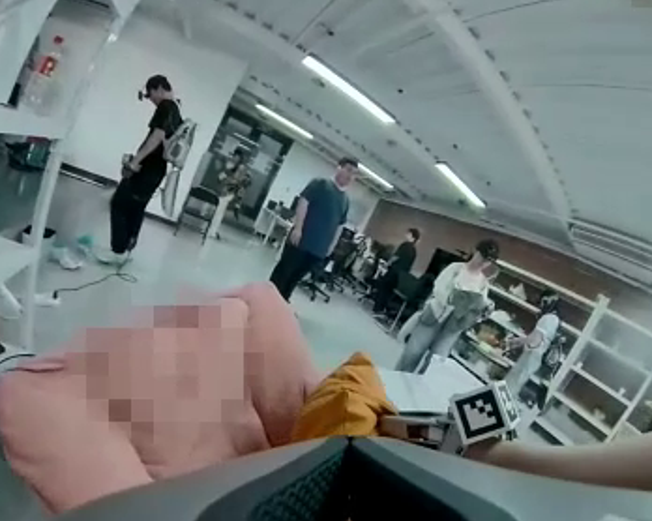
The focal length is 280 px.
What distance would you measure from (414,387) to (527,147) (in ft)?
8.379

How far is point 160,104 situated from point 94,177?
2687mm

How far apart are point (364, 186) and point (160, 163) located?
377.3cm

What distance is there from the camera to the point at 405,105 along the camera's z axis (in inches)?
131.61

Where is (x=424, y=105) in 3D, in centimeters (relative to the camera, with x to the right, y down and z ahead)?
(113.5, -187.8, 312.1)

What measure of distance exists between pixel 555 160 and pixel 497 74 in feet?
4.283

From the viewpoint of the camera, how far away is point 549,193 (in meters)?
2.850

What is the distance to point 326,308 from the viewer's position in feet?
12.436

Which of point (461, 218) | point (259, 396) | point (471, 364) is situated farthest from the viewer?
point (461, 218)

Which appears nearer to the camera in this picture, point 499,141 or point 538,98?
point 538,98

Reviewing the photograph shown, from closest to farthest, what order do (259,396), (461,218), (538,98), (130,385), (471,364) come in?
1. (130,385)
2. (259,396)
3. (538,98)
4. (471,364)
5. (461,218)

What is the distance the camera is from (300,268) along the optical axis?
2660mm

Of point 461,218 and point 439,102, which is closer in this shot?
point 439,102

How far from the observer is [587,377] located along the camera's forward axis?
2.701m

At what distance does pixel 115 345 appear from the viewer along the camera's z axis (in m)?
0.282

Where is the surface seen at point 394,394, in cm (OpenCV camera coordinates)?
(36.5, 71.6, 137.2)

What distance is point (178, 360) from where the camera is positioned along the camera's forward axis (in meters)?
0.360

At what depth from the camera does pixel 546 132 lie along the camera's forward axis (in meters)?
2.244

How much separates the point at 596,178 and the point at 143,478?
387.2cm

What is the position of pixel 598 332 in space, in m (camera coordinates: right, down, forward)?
(3.777, 0.873, 2.838)

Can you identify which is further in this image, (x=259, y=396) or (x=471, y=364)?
(x=471, y=364)

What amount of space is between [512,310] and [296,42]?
15.803ft

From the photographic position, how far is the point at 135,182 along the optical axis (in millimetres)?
2027
